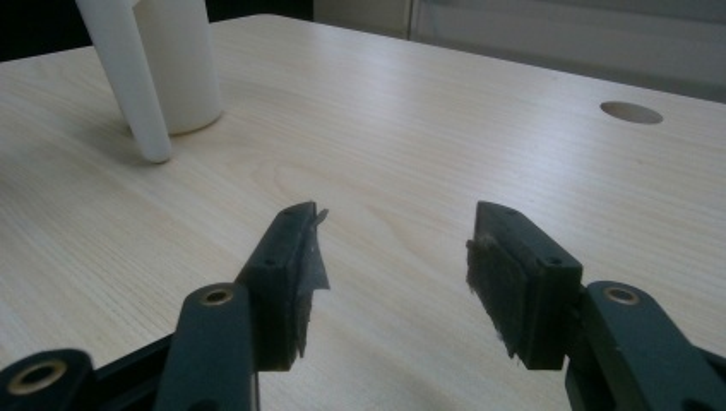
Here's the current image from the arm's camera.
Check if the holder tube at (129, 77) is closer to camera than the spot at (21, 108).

Yes.

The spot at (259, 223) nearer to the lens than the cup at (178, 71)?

Yes.

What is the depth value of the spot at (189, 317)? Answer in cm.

Roughly 6.2cm.

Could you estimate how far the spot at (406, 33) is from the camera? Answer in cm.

Roughly 159.2cm.

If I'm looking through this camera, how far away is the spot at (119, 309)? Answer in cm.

Roughly 15.0cm.

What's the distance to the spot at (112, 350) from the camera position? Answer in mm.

Roughly 132mm.

